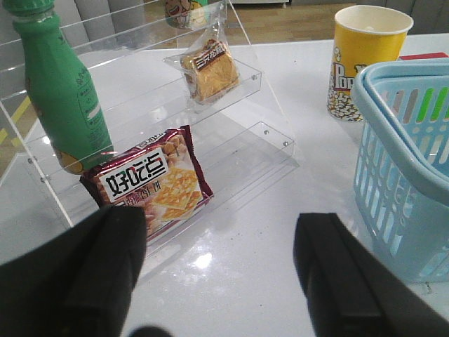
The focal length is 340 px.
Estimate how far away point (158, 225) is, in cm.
44.4
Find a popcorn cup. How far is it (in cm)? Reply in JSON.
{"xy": [370, 35], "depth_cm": 52.0}
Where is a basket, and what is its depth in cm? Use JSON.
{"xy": [401, 96], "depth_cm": 44.4}
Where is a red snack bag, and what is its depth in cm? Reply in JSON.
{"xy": [158, 177], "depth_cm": 42.4}
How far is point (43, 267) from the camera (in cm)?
7.6
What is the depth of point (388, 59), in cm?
55.3
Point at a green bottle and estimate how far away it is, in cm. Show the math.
Position in the image: (61, 91)
Edges: (27, 93), (84, 67)
Size in pixels = sqrt((84 - 27)**2 + (93 - 67)**2) = 63 px
Physical size ~ 6.2 cm
Distance = focal length * physical size / size in pixels = 340 * 6.2 / 63 = 33.5 cm
